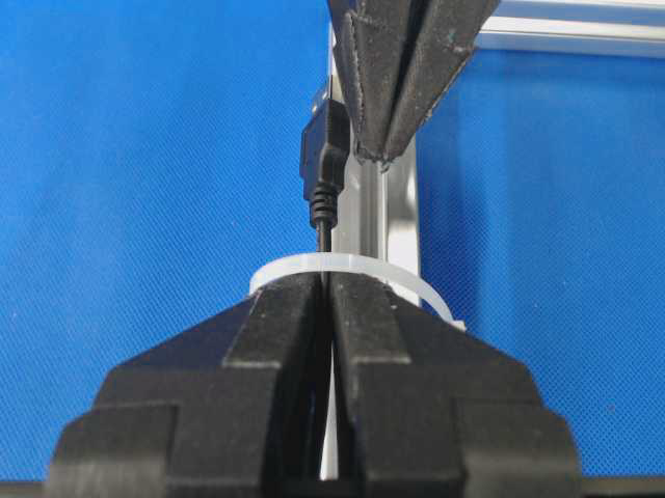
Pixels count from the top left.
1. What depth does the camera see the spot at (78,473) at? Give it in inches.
3
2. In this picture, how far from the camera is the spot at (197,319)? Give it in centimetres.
22
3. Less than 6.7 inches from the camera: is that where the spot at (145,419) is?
yes
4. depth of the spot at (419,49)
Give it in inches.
5
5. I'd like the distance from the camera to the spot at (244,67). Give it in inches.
11
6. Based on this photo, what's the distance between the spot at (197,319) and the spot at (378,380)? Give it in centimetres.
14
